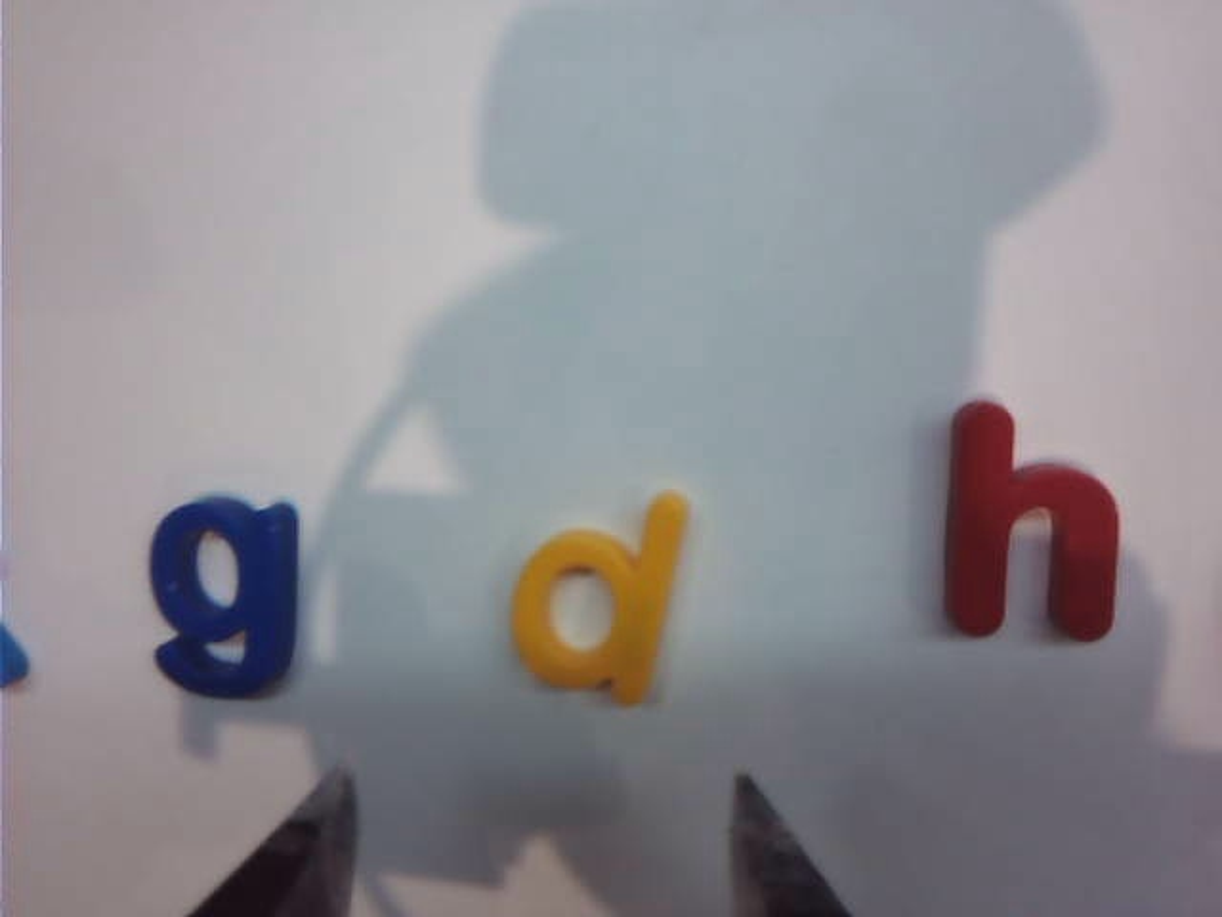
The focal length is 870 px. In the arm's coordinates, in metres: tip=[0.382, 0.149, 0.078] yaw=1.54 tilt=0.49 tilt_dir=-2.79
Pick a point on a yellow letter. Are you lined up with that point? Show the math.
Yellow letter: pixel (621, 660)
Going straight down, the gripper lands at: (612, 681)
Offset right in the picture ≈ 0.002 m
Offset up in the picture ≈ 0.003 m
Picture right, in the arm's axes = (cos(yaw), sin(yaw)) = (cos(1.54), sin(1.54)) = (0.031, 1.000)
Picture up, in the arm's axes = (-sin(yaw), cos(yaw)) = (-1.000, 0.031)
Move = offset right × picture right + offset up × picture up = 0.002 × (0.031, 1.000) + 0.003 × (-1.000, 0.031) = (-0.003, 0.002) m
Target = tip + move = (0.382, 0.149) + (-0.003, 0.002) = (0.379, 0.151) m
Distance to move = √((-0.003)² + 0.002²) = 0.004 m
Lined up (within 0.02 m)? 0.004 < 0.02, so yes
